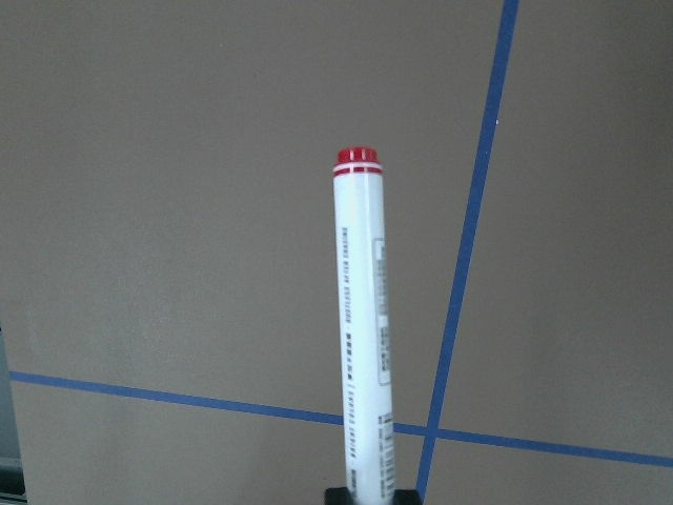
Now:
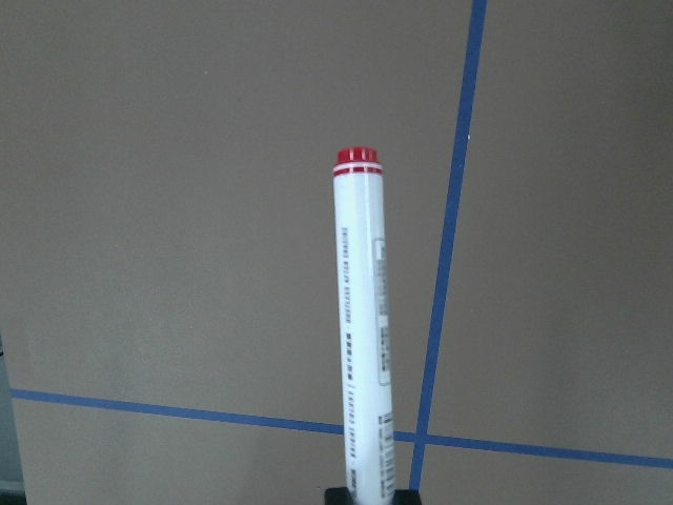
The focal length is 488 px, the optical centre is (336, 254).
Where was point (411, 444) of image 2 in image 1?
[422, 438]
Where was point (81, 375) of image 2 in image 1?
[83, 359]
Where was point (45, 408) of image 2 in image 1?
[45, 392]
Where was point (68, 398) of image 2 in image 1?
[69, 382]
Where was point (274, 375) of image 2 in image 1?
[283, 364]
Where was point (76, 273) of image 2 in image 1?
[79, 253]
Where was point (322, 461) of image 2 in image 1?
[329, 452]
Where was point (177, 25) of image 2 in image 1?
out of view
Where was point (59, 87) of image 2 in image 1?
[64, 57]
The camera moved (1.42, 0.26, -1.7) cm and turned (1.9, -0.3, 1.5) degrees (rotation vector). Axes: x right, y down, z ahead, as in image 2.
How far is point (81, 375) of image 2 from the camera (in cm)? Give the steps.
Match in image 1: (83, 359)
Lens distortion: small
Without the rotation = (83, 359) rotated by (-1.9, 0.3, -1.5) degrees = (87, 382)
Parallax in y = 382 - 375 = 7 px, too small to triangulate
Depth by eye: about 45.9 cm
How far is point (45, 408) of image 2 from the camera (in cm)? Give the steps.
Match in image 1: (45, 392)
Lens distortion: small
Without the rotation = (45, 392) rotated by (-1.9, 0.3, -1.5) degrees = (49, 417)
Parallax in y = 417 - 408 = 9 px, too small to triangulate
Depth by eye: about 47.3 cm
